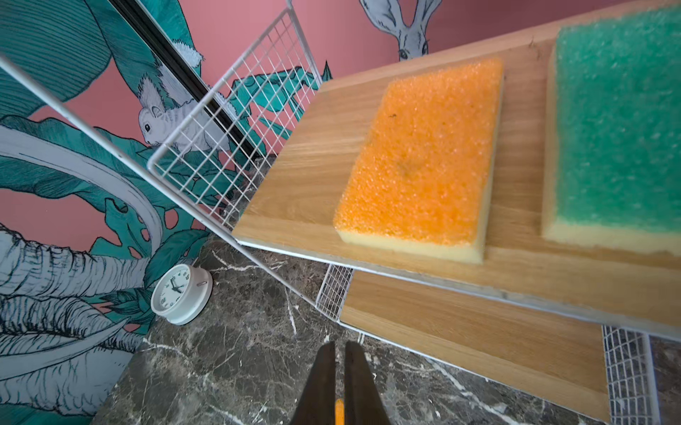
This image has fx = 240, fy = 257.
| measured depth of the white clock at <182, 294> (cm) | 48.7 |
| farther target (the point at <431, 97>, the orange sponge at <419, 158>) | point at <431, 97> |
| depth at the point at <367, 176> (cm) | 13.1 |
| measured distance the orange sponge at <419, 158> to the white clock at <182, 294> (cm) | 54.0 |
